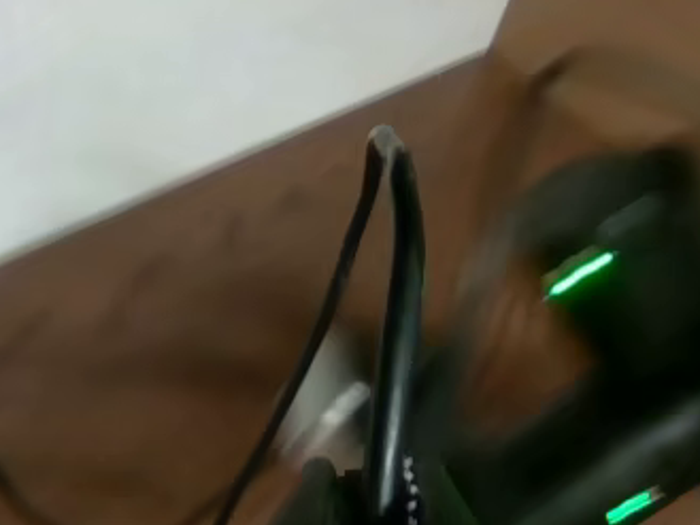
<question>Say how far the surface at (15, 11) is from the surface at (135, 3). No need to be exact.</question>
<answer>0.09 meters</answer>
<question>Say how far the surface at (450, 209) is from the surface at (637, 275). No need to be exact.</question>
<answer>0.55 meters</answer>
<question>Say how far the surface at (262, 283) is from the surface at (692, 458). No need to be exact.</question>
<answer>0.44 meters</answer>
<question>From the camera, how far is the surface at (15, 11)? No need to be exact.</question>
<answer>0.45 meters</answer>
